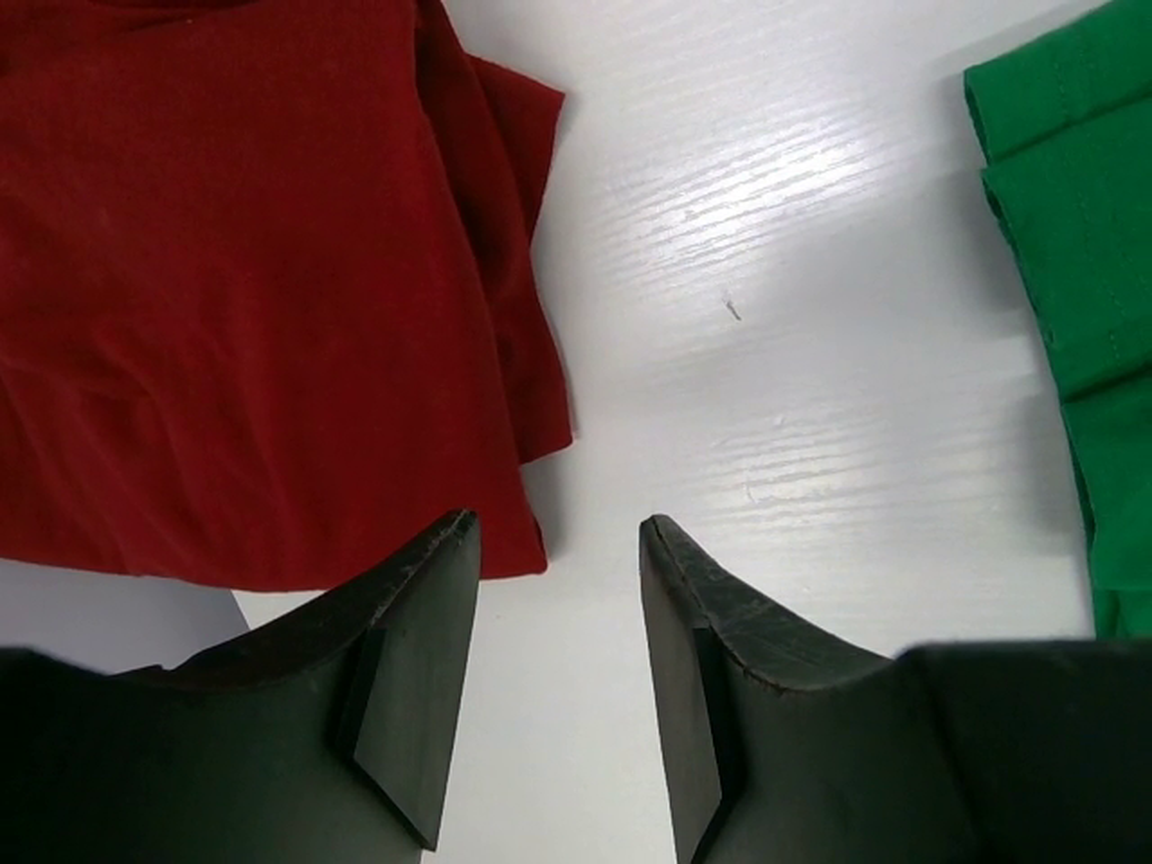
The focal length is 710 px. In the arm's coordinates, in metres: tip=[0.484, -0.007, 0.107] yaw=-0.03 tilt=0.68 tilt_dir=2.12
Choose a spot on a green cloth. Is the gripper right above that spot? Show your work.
Green cloth: at (1062, 108)
Spot straight below the gripper: (673, 409)
Gap right in the picture ≈ 0.089 m
Gap up in the picture ≈ 0.083 m
Picture right, in the arm's axes = (cos(yaw), sin(yaw)) = (cos(-0.03), sin(-0.03)) = (1.000, -0.030)
Picture up, in the arm's axes = (-sin(yaw), cos(yaw)) = (0.030, 1.000)
Move = gap right × picture right + gap up × picture up = 0.089 × (1.000, -0.030) + 0.083 × (0.030, 1.000) = (0.091, 0.080) m
New position = tip + move = (0.484, -0.007) + (0.091, 0.080) = (0.575, 0.073) m
Distance to move = √(0.091² + 0.080²) = 0.121 m
Lined up (within 0.02 m)? 0.121 ≥ 0.02, so no
